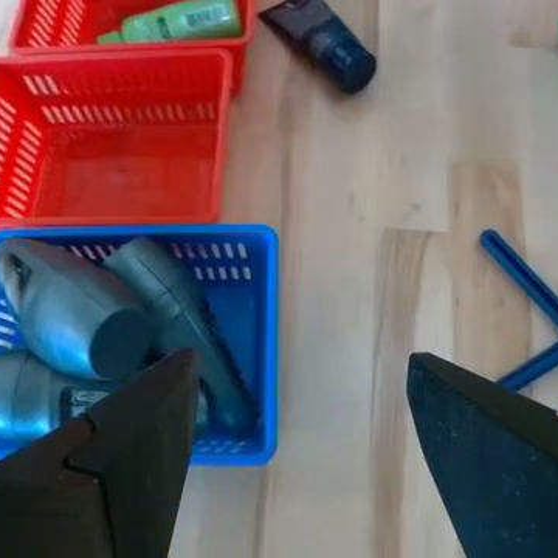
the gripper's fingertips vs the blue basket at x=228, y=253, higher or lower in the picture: Lower.
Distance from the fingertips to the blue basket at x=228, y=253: 17.8cm.
